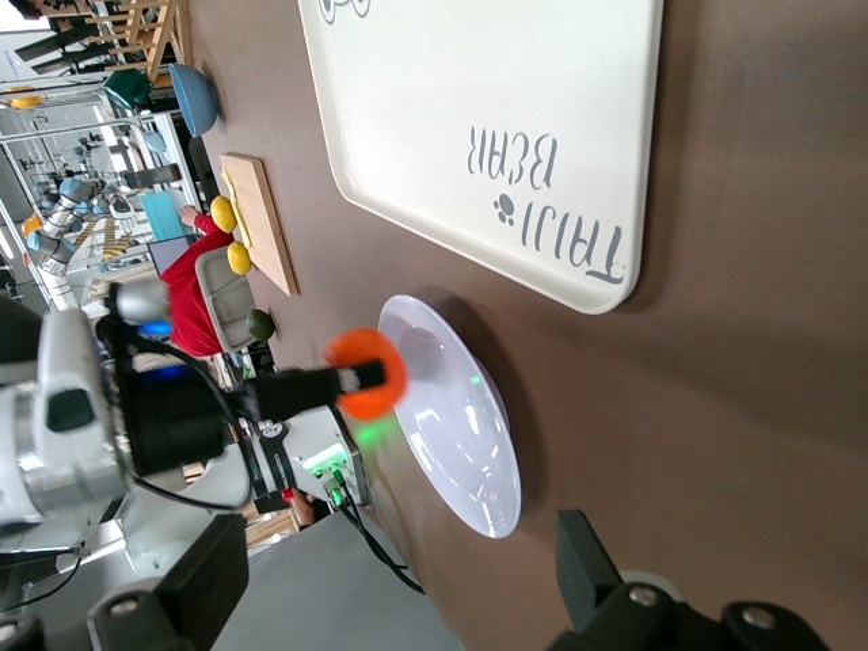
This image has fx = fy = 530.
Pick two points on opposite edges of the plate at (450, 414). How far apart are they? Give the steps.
Physical span ≈ 20.8 cm
Opposite edges: (404, 296), (500, 537)
Span in pixels = √((500 - 404)² + (537 - 296)²) = 259 px
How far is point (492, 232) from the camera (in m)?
0.343
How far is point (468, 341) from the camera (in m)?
0.432
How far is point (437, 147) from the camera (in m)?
0.365
